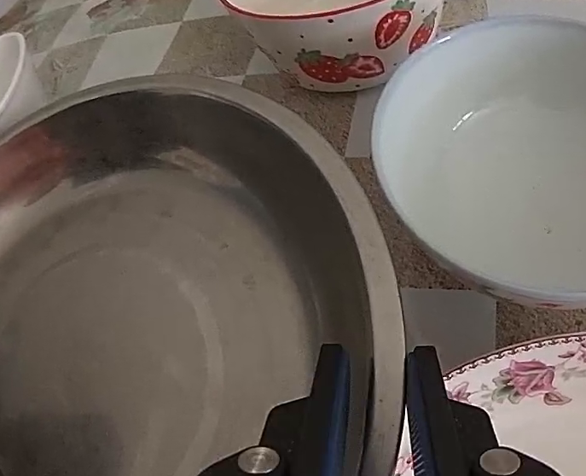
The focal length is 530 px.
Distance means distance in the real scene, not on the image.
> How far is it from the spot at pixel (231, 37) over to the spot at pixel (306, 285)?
20.3 centimeters
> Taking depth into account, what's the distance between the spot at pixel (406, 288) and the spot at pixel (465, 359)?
3.6 centimeters
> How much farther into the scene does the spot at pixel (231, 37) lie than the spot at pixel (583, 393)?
16.7 centimeters
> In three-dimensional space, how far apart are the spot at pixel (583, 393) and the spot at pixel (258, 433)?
10.2 centimeters
